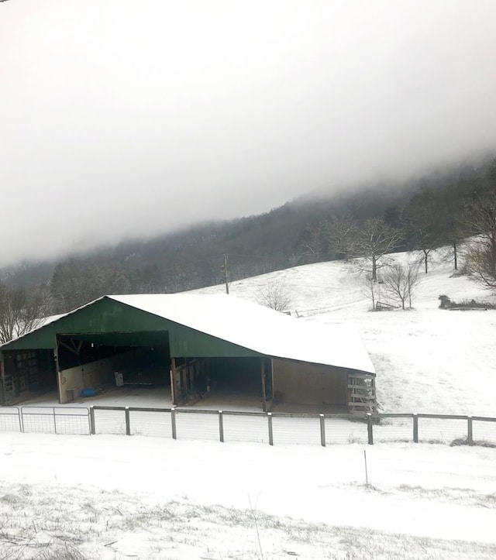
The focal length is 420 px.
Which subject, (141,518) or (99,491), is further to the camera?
(99,491)

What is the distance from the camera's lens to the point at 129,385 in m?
22.3

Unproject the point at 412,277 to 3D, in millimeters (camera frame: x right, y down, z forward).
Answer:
(18520, -261, 47188)

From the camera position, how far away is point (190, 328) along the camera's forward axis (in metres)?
16.8

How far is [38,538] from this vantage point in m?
6.61

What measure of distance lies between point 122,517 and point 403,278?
43.0 metres

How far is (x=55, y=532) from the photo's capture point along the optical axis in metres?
6.89

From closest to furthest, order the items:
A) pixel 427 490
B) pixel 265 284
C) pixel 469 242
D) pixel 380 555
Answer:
pixel 380 555 < pixel 427 490 < pixel 469 242 < pixel 265 284

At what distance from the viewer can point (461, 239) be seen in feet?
201

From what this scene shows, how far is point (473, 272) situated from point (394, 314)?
12140mm

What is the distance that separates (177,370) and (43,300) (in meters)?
45.7

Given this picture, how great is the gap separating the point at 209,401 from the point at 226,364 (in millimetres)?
5017

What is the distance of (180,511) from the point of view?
7.92 meters

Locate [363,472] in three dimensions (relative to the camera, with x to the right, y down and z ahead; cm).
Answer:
(275, 459, 1003)

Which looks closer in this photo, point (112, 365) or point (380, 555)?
point (380, 555)

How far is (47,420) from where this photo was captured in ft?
51.2

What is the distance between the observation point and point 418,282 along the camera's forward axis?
53.3m

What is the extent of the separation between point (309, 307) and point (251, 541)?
49.2 metres

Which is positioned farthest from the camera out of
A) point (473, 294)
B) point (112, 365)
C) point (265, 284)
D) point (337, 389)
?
point (265, 284)

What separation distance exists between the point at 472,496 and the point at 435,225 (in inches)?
3050

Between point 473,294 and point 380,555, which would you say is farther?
point 473,294

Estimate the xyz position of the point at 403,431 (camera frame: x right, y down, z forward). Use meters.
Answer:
(5.18, 5.04, 13.98)

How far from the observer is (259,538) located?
6637mm
